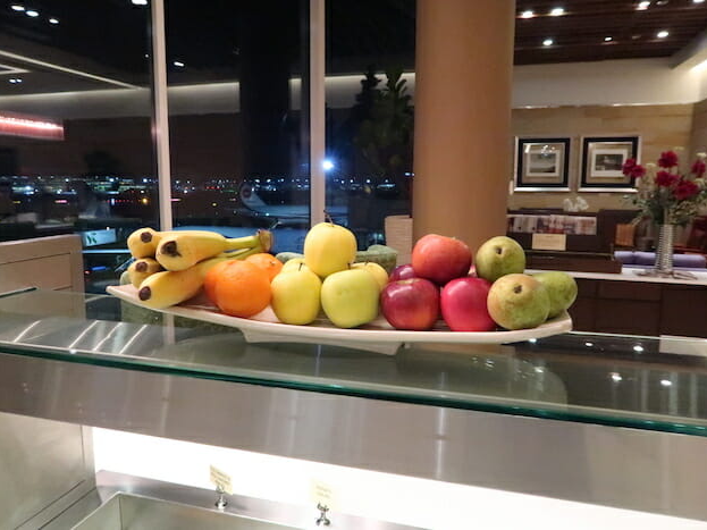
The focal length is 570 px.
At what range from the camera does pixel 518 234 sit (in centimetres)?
397

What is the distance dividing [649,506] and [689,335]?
383 cm

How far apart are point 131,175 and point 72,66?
0.74 meters

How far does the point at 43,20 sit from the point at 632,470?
3.82m

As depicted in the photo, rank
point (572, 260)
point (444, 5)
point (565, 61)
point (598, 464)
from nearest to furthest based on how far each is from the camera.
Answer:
point (598, 464), point (444, 5), point (572, 260), point (565, 61)

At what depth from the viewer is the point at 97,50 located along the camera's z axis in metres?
3.65

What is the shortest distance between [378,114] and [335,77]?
830mm

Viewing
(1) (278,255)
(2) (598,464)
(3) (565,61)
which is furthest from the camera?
(3) (565,61)

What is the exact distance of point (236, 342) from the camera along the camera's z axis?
0.81m

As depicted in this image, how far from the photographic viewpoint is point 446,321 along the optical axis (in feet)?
2.50

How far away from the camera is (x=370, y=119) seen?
454 cm

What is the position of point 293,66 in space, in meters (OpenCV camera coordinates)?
(-0.50, -1.66, 4.80)

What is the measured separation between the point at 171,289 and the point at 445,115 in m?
2.52

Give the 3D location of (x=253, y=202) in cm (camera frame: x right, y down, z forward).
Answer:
(-84, -52, 481)

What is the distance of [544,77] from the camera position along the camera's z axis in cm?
864

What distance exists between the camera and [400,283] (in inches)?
30.7

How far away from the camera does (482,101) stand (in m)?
3.03

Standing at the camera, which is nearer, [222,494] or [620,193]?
[222,494]

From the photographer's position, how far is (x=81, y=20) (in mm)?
3514

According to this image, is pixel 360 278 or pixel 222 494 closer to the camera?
pixel 360 278

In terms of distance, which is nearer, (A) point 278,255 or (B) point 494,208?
(A) point 278,255

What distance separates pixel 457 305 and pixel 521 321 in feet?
0.26

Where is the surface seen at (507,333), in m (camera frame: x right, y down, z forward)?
(0.19, 0.08, 0.71)
